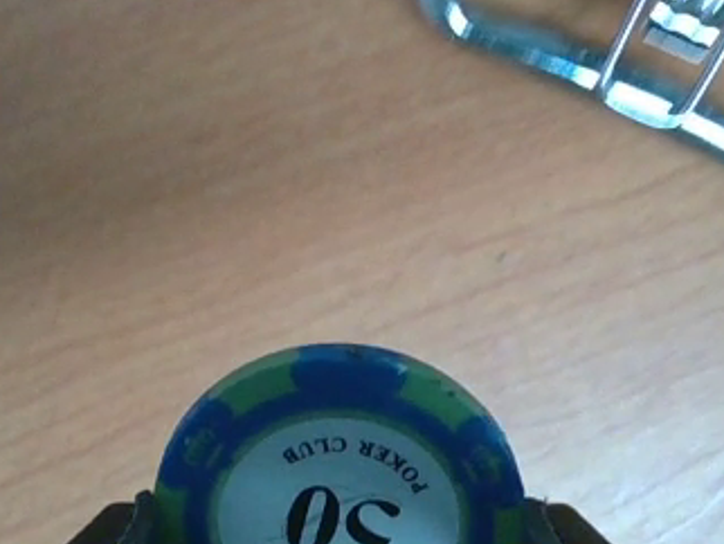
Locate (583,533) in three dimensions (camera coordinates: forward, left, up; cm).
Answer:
(8.2, -2.0, -2.4)

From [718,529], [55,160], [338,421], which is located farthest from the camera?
[718,529]

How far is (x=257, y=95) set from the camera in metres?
0.176

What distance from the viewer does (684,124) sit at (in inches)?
6.91

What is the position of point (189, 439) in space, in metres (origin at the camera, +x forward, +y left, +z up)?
(0.090, 0.018, -0.017)

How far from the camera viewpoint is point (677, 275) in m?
0.189

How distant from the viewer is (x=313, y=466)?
9.1 centimetres

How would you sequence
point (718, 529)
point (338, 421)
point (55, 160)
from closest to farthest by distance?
point (338, 421) < point (55, 160) < point (718, 529)

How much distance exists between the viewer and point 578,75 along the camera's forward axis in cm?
17.3

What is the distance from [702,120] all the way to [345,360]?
119 mm

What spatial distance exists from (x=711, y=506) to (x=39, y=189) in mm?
158

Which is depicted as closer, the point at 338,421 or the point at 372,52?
the point at 338,421

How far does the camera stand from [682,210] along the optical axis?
0.615ft

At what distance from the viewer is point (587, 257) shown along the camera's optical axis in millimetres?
186

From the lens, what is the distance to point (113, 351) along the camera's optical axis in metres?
0.179

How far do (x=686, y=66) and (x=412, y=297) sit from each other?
0.242 feet

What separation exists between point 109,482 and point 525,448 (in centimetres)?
8.7

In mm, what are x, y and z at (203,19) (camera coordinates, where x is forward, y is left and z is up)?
(173, 32, 51)

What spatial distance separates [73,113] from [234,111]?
0.032m

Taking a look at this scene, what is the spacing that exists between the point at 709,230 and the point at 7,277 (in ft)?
0.480

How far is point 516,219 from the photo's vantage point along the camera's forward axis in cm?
18.4

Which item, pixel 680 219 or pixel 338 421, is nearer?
pixel 338 421
